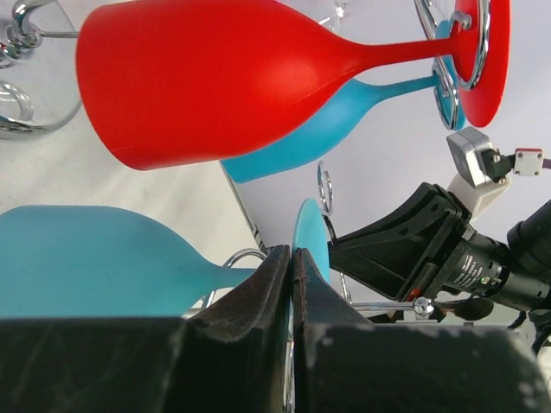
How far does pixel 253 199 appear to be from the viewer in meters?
0.763

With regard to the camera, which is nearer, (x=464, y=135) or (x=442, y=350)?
(x=442, y=350)

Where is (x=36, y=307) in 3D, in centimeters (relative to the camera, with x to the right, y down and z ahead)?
(-10.9, 4.6, 17.9)

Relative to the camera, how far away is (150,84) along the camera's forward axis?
0.153 meters

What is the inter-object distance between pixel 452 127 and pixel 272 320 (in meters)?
0.220

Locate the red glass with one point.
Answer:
(201, 77)

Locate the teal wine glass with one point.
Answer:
[70,263]

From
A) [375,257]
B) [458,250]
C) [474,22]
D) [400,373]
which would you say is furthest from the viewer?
[375,257]

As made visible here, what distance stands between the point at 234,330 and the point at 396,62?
5.80 inches

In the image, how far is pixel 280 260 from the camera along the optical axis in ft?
0.404

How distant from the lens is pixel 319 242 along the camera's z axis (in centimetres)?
18.2

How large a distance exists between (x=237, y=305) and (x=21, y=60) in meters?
0.328

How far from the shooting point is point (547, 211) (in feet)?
0.961

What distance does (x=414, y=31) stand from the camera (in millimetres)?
517

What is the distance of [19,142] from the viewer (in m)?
0.324

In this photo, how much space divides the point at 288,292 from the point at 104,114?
0.105 metres

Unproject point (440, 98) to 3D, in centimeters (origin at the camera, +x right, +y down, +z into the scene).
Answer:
(11.6, -7.6, 25.5)

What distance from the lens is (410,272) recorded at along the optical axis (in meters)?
0.317

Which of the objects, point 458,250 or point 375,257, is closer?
point 458,250
